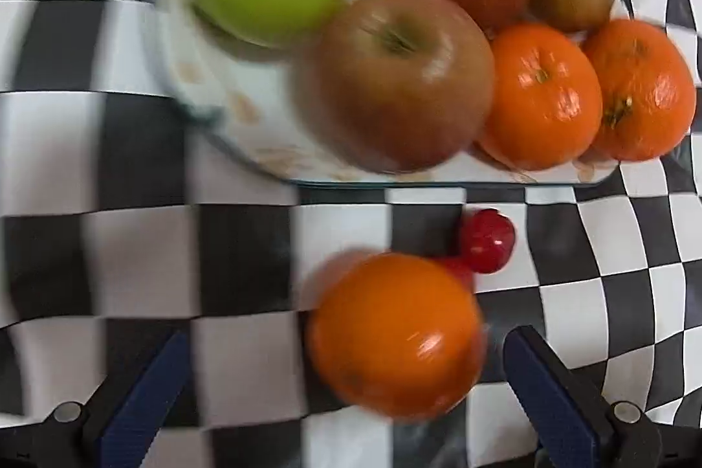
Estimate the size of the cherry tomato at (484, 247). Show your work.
Physical size ≈ 2.7 cm
Edge pixels: (476, 274), (496, 209)
Size in the image = √((496 − 476)² + (274 − 209)²) = 68 px
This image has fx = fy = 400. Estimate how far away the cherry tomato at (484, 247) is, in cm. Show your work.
Depth = focal length × physical size / size in the image = 400 × 2.7 / 68 = 15.9 cm
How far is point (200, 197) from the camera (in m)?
0.13
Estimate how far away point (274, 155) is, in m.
0.14
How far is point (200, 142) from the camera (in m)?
0.13
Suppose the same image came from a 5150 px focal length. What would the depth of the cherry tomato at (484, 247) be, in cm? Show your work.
Depth = focal length × physical size / size in the image = 5150 × 2.7 / 68 = 204.5 cm
